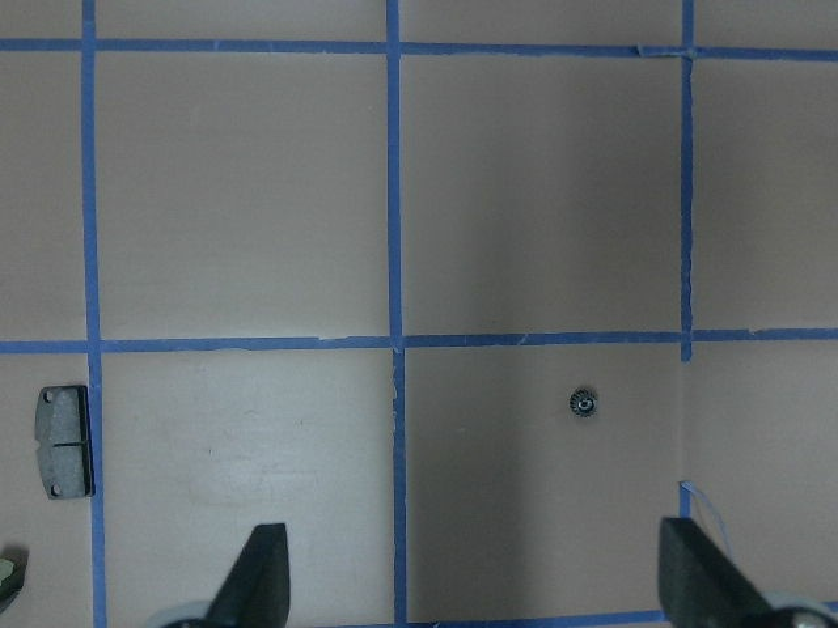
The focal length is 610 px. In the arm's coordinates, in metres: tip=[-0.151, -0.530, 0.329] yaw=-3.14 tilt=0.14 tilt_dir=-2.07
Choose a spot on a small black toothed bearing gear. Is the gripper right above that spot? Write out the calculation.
Small black toothed bearing gear: pixel (583, 399)
Spot straight below the gripper: (414, 390)
Offset right in the image: about 0.139 m
Offset up in the image: about -0.010 m
Image right, in the arm's axes = (cos(yaw), sin(yaw)) = (cos(-3.14), sin(-3.14)) = (-1.000, -0.002)
Image up, in the arm's axes = (-sin(yaw), cos(yaw)) = (0.002, -1.000)
Move = offset right * image right + offset up * image up = 0.139 * (-1.000, -0.002) + (-0.010) * (0.002, -1.000) = (-0.139, 0.010) m
New position = tip + move = (-0.151, -0.530) + (-0.139, 0.010) = (-0.290, -0.520) m
Distance to move = sqrt((-0.139)^2 + 0.010^2) = 0.139 m
Lined up (within 0.02 m)? 0.139 >= 0.02, so no
